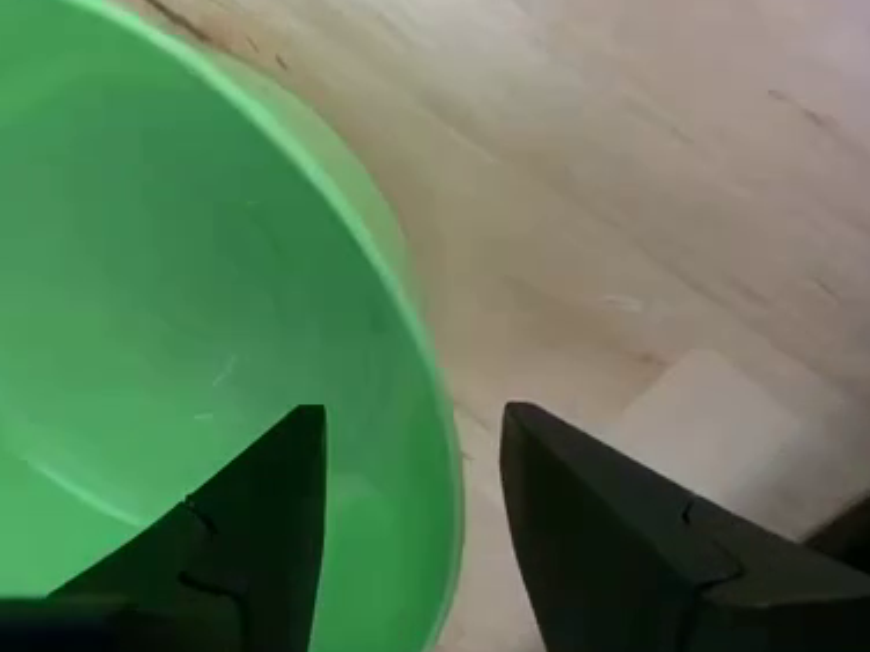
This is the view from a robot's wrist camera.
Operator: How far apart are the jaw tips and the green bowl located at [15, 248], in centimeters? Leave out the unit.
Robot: 7.9
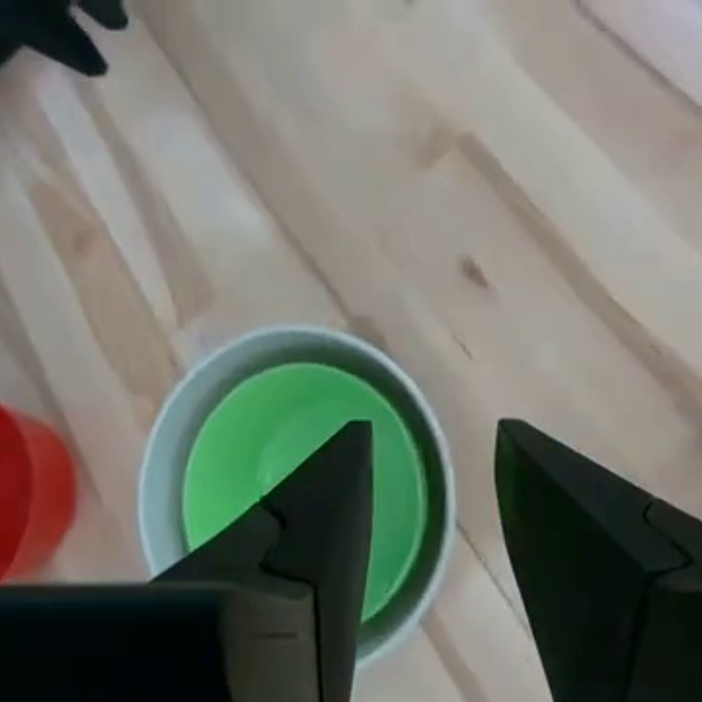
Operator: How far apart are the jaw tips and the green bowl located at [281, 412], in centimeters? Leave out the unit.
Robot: 23.1
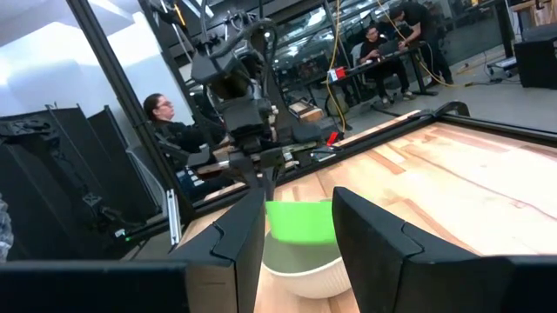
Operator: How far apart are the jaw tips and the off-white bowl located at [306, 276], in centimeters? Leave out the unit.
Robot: 20.2
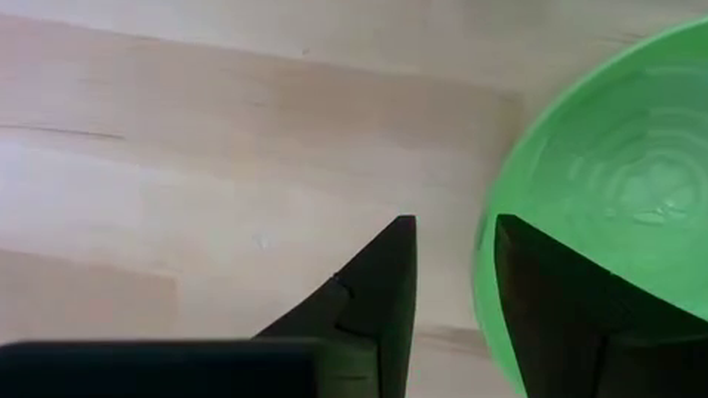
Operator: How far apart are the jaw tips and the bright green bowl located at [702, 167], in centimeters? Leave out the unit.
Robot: 7.7
